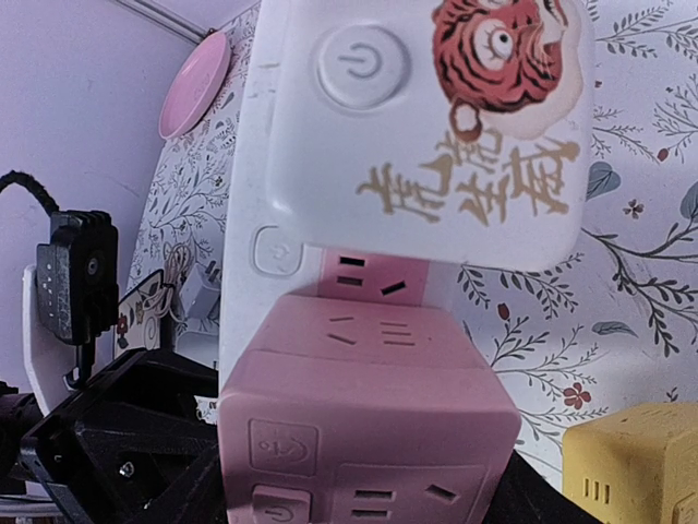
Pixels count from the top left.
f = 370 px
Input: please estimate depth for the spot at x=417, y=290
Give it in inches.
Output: about 4.6 inches
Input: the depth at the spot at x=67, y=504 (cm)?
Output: about 9.8 centimetres
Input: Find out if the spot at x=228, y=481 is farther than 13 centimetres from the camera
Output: no
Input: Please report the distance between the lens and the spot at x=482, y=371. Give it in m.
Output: about 0.076 metres
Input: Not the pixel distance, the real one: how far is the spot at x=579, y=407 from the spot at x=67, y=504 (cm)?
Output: about 24.2 centimetres
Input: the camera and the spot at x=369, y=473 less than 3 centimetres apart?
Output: no
